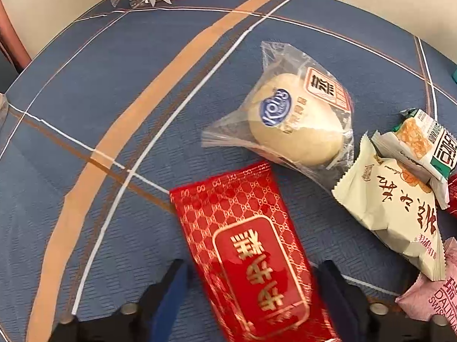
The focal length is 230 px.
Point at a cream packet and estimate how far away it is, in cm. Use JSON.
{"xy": [378, 189], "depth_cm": 8.9}
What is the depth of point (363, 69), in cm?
14.0
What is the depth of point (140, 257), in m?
0.101
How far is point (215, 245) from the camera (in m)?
0.098
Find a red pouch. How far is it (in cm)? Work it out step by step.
Location: (253, 268)
Edges: (204, 288), (302, 250)
Span in pixels = sqrt((302 - 204)**2 + (288 - 250)**2) = 105 px
True span ~ 4.6 cm
Distance = focal length * true span / span in pixels = 230 * 4.6 / 105 = 10.1 cm
